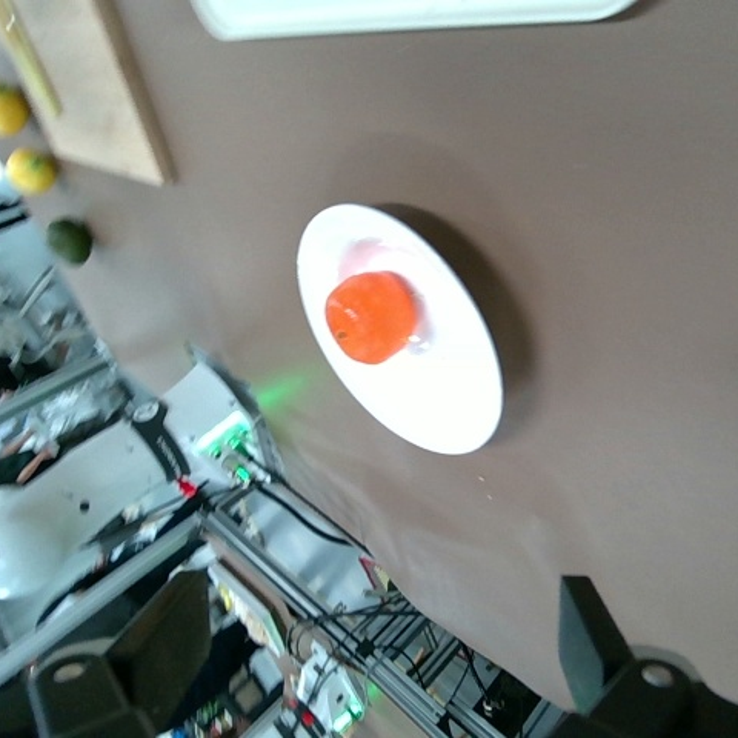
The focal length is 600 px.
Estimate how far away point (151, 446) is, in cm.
81.5
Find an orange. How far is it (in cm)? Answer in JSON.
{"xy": [374, 315], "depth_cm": 43.1}
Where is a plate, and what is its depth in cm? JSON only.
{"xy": [448, 392], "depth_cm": 47.4}
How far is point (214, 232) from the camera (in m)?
0.667
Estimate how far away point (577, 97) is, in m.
0.293
